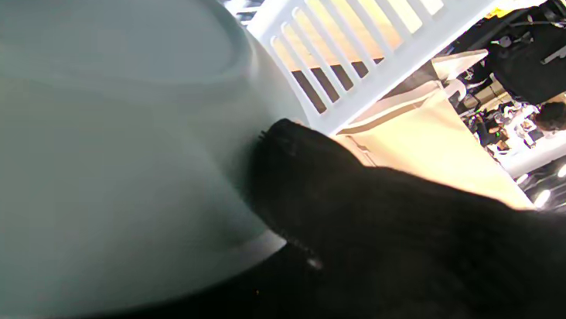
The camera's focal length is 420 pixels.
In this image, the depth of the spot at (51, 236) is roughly 7.4 cm.
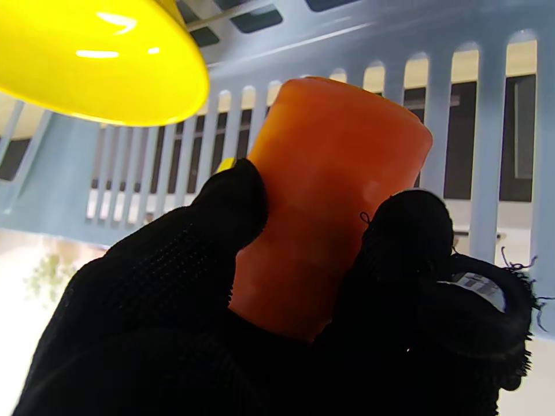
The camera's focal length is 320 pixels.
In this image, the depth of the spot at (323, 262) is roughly 10.8 cm.
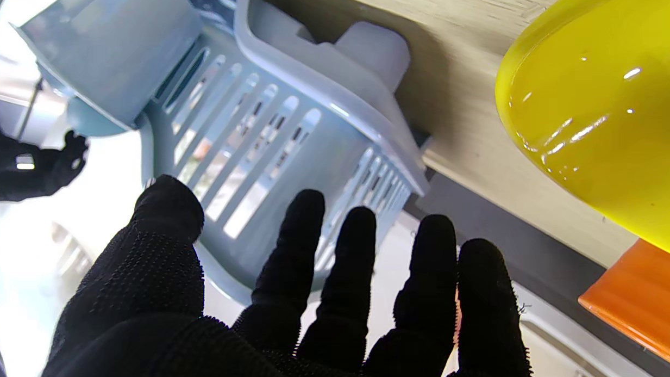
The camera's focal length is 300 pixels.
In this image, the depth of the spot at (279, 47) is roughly 20.6 cm.
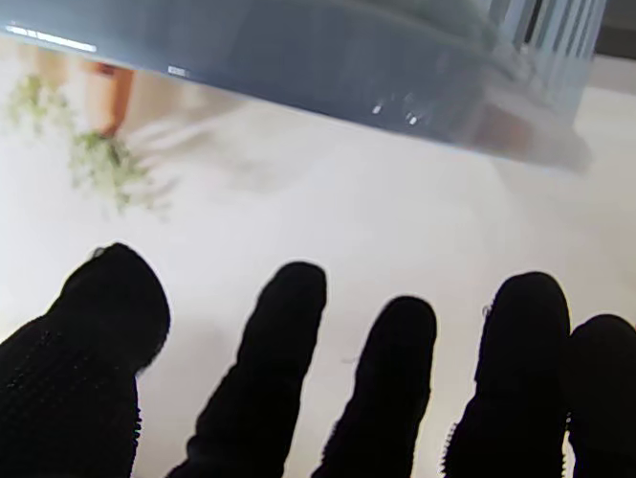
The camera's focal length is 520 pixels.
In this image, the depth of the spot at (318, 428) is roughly 57.2 cm.
